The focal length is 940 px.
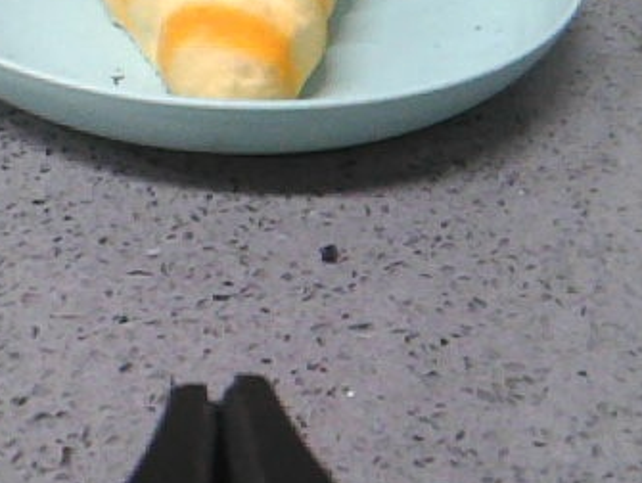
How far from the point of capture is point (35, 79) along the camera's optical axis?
0.648 feet

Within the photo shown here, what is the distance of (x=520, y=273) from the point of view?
0.209m

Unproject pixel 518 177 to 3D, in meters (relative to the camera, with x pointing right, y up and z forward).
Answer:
(0.048, 0.016, 0.236)

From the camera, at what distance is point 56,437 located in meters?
0.161

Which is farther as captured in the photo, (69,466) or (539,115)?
(539,115)

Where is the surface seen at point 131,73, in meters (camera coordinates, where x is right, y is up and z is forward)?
(-0.051, 0.046, 0.249)

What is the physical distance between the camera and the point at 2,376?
0.169 m

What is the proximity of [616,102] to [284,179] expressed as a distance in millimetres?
102

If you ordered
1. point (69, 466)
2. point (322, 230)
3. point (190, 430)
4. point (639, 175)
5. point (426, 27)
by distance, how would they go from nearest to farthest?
point (190, 430) < point (69, 466) < point (322, 230) < point (639, 175) < point (426, 27)

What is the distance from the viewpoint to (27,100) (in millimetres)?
208

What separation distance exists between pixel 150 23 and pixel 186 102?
56 mm

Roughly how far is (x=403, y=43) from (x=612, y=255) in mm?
93

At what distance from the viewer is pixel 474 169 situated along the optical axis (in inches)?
9.31

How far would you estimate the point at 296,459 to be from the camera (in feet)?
0.305

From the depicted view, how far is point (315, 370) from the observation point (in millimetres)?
180

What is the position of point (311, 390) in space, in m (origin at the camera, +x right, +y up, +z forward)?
(-0.002, -0.028, 0.176)

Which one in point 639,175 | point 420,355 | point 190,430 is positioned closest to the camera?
point 190,430

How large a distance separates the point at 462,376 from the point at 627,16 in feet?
0.575

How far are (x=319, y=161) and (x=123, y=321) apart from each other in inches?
2.80

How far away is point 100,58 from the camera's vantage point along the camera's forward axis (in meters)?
0.253

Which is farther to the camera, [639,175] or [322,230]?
[639,175]

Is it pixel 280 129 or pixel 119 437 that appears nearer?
pixel 119 437

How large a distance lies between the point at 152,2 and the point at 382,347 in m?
0.111
